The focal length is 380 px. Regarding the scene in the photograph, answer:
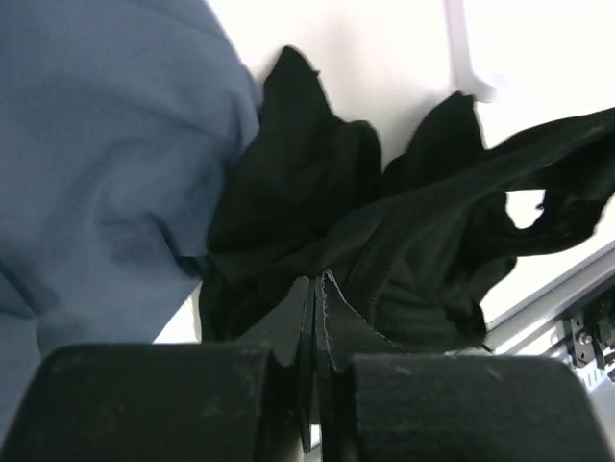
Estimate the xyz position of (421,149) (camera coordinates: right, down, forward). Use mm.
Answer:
(73, -55, 252)

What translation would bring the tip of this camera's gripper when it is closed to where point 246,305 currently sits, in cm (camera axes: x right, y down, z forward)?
(-3.6, 2.1, 5.3)

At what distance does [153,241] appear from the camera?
0.193m

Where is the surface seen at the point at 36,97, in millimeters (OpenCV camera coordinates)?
(-110, -53, 148)

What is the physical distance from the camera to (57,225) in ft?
0.534

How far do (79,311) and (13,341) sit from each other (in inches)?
1.35

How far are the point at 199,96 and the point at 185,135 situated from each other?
0.063 ft

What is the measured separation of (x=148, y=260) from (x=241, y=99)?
0.092 m

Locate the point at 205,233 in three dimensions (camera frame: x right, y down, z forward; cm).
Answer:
(-6.0, 0.1, 20.9)

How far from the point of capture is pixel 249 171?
189 millimetres

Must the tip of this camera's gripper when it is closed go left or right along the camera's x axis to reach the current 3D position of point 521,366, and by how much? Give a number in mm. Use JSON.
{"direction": "right", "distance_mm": 17}

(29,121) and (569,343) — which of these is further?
(569,343)

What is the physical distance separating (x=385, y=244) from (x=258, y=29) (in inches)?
6.23

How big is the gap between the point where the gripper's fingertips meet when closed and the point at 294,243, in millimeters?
54

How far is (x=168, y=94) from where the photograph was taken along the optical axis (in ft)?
0.544

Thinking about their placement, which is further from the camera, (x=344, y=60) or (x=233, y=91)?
(x=344, y=60)

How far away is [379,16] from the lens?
0.260 meters

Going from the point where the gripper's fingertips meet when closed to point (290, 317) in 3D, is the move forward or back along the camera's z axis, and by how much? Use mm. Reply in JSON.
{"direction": "back", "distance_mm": 52}

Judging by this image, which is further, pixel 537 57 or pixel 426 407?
pixel 537 57

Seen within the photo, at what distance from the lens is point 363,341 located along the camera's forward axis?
8.1 cm

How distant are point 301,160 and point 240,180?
1.59 inches

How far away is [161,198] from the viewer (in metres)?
0.193

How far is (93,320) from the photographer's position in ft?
0.623

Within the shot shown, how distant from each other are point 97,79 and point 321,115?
0.390 feet

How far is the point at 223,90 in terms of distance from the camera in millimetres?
177

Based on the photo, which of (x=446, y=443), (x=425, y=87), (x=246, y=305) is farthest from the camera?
(x=425, y=87)

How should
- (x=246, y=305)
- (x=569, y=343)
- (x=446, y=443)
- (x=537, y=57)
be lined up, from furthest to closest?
(x=569, y=343)
(x=537, y=57)
(x=246, y=305)
(x=446, y=443)
